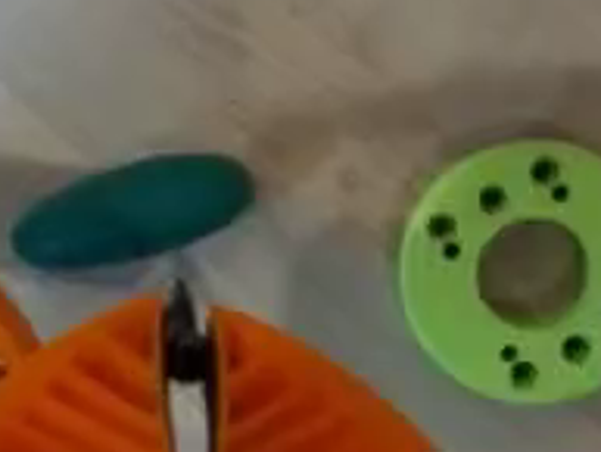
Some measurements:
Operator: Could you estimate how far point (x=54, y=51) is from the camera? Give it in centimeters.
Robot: I'd say 41.9 centimeters.
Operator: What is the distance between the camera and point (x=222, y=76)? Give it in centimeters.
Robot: The camera is 41.4 centimeters from point (x=222, y=76).
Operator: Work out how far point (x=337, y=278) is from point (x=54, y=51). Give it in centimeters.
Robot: They're about 13.4 centimeters apart.
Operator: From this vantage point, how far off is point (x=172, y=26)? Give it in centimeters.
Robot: Maybe 41.4 centimeters.
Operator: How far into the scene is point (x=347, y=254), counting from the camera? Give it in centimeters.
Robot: 41.6 centimeters.
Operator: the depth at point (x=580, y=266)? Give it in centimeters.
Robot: 39.9 centimeters, roughly.
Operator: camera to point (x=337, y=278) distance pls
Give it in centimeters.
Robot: Somewhere near 41.7 centimeters.
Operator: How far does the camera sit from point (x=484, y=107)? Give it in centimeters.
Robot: It's about 40.7 centimeters away.
